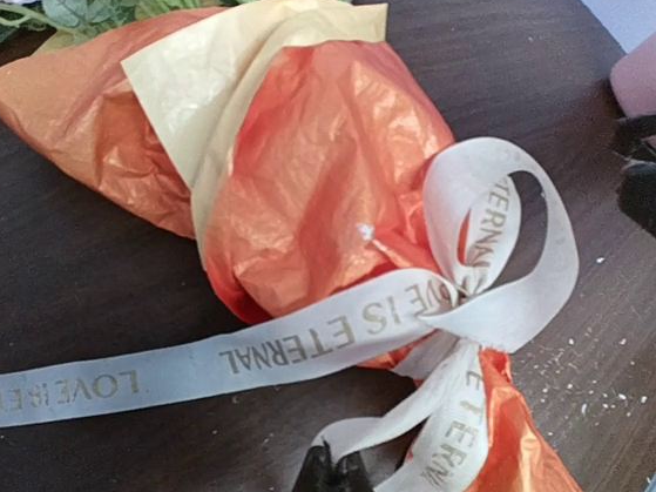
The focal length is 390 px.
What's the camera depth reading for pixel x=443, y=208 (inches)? 5.7 inches.
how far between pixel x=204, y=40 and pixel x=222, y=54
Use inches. 0.4 inches.
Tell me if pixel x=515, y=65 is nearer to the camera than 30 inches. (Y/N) Y.
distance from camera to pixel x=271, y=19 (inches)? 5.7 inches.
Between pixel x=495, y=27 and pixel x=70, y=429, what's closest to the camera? Pixel x=70, y=429.
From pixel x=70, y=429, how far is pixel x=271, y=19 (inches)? 7.8 inches.
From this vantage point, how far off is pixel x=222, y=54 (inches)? 5.4 inches.
